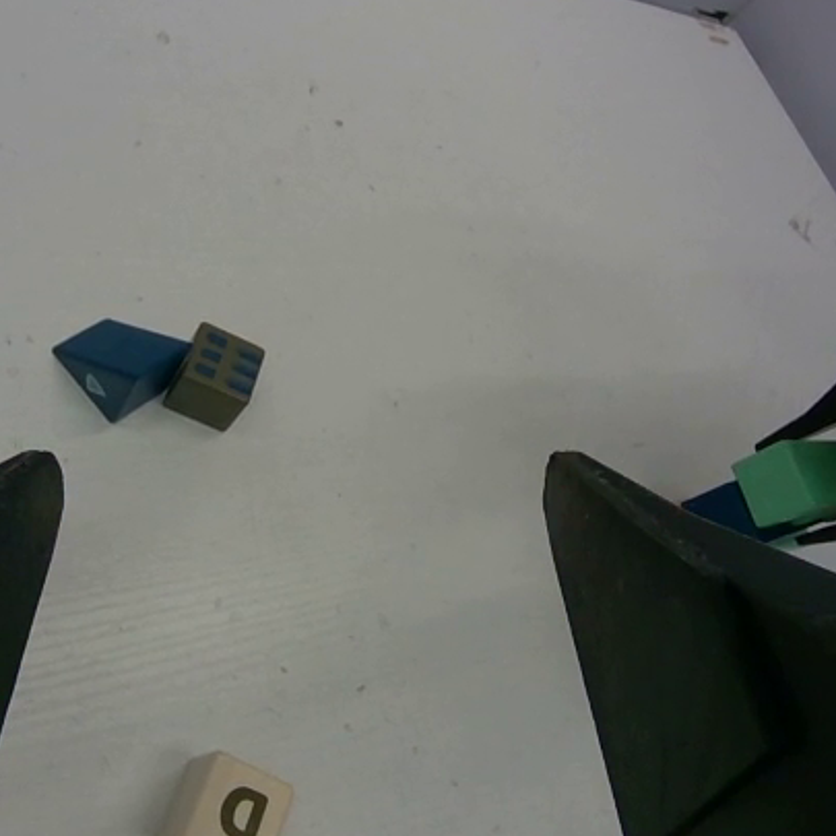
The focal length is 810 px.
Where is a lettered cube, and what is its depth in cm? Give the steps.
Position in the image: (213, 384)
Opposite edges: (198, 419), (236, 337)
Apparent size = sqrt((236 - 198)^2 + (419 - 337)^2) = 90 px
Actual size: about 3.8 cm
Depth = focal length * actual size / apparent size = 810 * 3.8 / 90 = 34.2 cm
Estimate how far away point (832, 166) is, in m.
0.764
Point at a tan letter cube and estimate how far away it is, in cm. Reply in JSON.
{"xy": [228, 814], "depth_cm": 24.9}
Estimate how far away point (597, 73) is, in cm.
64.9
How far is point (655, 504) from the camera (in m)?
0.110
